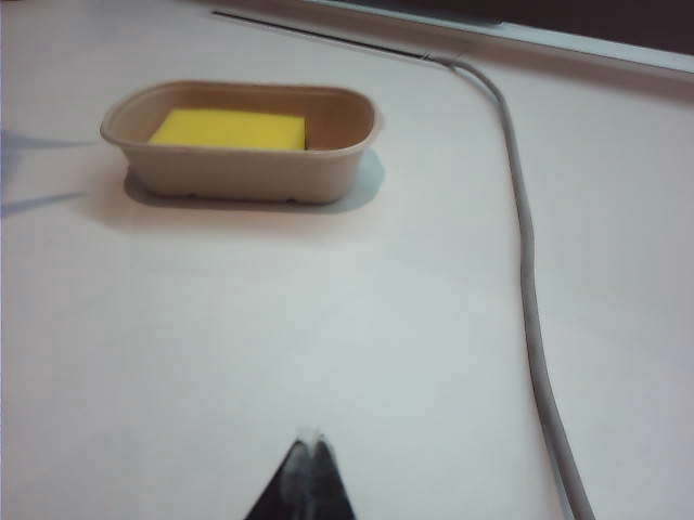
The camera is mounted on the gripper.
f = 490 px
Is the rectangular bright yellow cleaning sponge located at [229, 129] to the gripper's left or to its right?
left
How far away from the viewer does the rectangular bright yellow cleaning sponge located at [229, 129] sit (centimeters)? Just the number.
37.3
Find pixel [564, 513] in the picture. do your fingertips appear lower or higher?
higher
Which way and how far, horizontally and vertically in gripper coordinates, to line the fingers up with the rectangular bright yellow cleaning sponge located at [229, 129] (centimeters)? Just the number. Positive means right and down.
[-9.1, 3.0]
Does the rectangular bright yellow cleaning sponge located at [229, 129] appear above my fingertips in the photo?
yes
